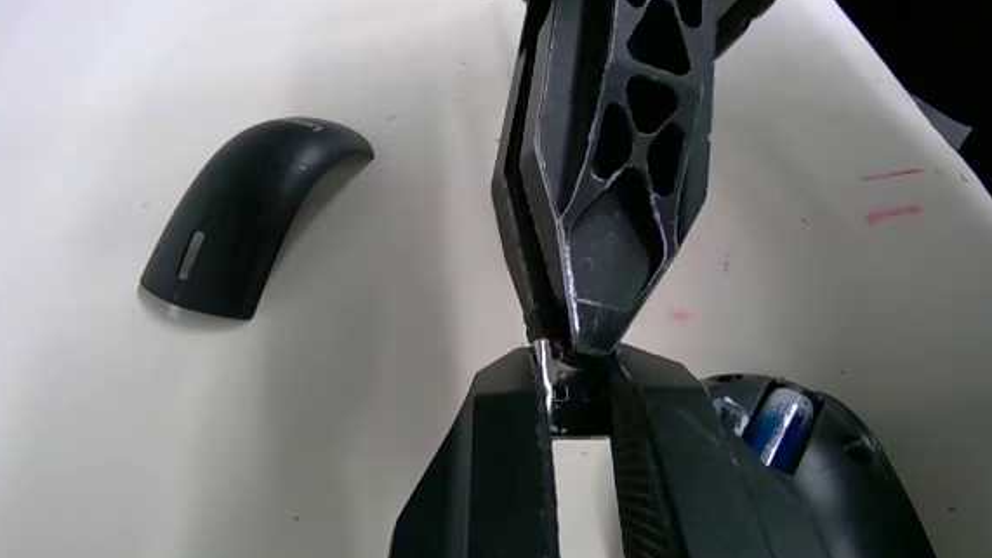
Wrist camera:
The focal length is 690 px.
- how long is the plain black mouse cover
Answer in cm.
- Around 9.8 cm long.
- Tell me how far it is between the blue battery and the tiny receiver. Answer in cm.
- Approximately 11.0 cm.
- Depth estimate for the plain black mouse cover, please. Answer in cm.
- Looks like 26.3 cm.
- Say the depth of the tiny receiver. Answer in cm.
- It's roughly 9.2 cm from the lens.
